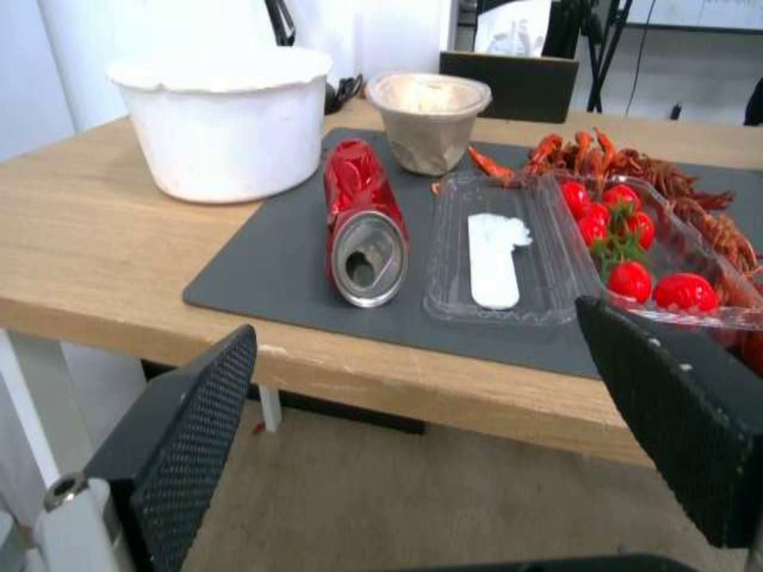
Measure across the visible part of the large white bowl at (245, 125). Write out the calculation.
True span: about 18.3 cm
Edge pixels: (138, 134), (321, 119)
Span in the image = sqrt((321 - 138)^2 + (134 - 119)^2) = 184 px
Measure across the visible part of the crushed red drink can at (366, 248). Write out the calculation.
True span: about 13.1 cm
Edge pixels: (364, 142), (368, 307)
Span in the image = sqrt((368 - 364)^2 + (307 - 142)^2) = 165 px
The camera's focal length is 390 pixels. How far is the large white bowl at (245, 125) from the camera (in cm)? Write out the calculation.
Depth = focal length * true span / span in the image = 390 * 18.3 / 184 = 38.8 cm
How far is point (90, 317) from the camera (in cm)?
27.5
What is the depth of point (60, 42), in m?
0.891
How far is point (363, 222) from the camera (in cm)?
26.0
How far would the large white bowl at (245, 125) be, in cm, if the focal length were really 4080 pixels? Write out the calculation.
Depth = focal length * true span / span in the image = 4080 * 18.3 / 184 = 405.8 cm
